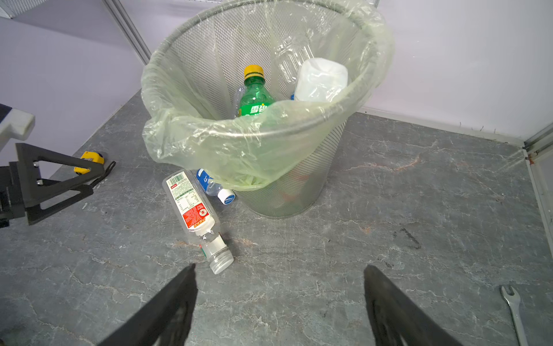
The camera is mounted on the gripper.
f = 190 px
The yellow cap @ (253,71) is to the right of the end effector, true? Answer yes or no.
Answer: no
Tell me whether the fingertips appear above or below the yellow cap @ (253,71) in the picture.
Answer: below
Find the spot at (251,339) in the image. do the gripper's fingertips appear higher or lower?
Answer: higher
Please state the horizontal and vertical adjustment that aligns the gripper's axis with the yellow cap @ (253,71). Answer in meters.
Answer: left 0.042 m, up 0.079 m
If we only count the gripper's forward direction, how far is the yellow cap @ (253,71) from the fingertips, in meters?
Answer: 0.252 m
